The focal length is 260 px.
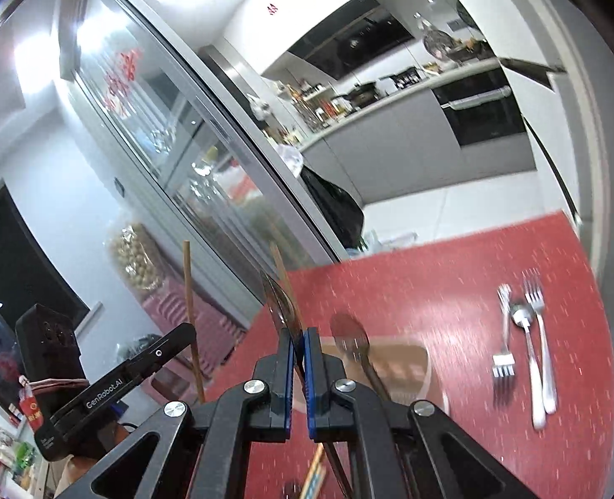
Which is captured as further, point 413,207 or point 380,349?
point 413,207

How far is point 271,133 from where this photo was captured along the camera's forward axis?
7.625 ft

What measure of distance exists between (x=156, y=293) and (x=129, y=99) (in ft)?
3.592

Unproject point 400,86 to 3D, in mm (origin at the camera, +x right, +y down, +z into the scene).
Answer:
(718, -1260, 1586)

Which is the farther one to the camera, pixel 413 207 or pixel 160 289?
pixel 413 207

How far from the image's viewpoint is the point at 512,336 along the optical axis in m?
0.232

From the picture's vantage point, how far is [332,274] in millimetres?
632

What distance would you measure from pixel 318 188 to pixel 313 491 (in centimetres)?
92.7

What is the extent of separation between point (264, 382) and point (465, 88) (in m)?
1.827

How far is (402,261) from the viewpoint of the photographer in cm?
50.7

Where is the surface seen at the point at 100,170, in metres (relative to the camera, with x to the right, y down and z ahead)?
(-1.421, -0.589, 1.296)

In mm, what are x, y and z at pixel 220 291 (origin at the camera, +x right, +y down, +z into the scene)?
(-452, 215, 1279)

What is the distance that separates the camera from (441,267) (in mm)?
420

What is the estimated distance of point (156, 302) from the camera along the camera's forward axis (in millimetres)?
1322

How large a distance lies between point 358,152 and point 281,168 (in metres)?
1.596

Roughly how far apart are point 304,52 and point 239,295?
6.662ft

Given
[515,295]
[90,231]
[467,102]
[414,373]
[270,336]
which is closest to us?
[414,373]

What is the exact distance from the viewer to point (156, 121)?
690 millimetres

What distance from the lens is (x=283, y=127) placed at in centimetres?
232.4

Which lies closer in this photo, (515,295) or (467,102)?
(515,295)

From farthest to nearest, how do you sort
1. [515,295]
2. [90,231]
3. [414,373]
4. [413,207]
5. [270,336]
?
[413,207]
[90,231]
[270,336]
[515,295]
[414,373]

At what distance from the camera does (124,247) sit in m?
1.270

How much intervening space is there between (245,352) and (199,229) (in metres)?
0.687
